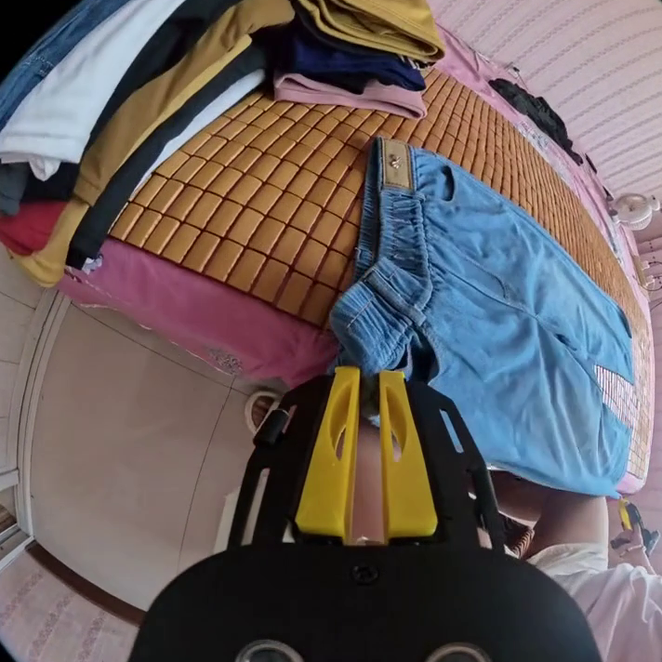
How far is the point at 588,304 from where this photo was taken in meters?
0.481

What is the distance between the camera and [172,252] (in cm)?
25.2

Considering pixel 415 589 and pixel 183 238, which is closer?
pixel 415 589

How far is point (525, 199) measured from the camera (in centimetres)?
47.8

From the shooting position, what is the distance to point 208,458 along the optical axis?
71.6 cm

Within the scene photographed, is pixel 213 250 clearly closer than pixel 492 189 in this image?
Yes

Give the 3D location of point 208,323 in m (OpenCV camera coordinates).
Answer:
(-0.135, -0.011, 0.276)

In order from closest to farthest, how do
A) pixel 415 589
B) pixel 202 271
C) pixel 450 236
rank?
pixel 415 589 < pixel 202 271 < pixel 450 236

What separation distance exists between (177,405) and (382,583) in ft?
2.837

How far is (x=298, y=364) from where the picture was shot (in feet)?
0.957

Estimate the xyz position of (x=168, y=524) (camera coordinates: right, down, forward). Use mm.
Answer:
(-570, 597, 625)

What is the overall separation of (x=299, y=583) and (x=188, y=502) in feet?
2.995

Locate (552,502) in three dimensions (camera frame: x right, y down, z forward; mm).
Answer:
(602, 463, 442)

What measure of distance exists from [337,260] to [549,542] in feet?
2.335

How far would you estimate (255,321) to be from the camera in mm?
273

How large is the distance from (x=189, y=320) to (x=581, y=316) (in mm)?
784

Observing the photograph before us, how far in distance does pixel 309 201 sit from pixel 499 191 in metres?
0.430

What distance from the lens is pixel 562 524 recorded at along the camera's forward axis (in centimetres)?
33.8

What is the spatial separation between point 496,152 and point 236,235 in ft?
2.133

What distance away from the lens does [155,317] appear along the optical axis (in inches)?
11.17

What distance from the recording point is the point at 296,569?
4.1cm

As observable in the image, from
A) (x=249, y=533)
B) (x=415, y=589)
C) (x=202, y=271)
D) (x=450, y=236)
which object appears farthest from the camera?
(x=450, y=236)

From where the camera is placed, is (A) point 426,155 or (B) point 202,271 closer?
(B) point 202,271
